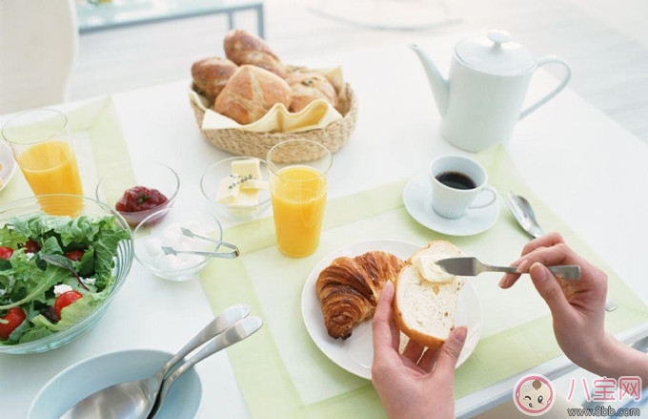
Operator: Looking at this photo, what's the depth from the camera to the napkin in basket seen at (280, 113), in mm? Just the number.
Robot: 1060
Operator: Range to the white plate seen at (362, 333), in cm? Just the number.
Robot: 86.9
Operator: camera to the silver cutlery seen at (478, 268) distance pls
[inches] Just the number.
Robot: 33.2
